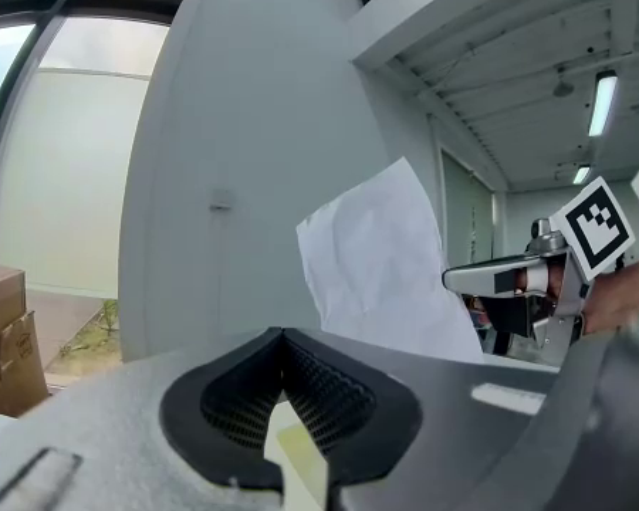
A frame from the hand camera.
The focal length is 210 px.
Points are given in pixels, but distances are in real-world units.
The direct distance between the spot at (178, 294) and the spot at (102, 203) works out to 62.6 cm.
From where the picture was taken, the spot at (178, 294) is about 69.2 cm away.
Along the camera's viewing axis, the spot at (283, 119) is 89.6 cm out.
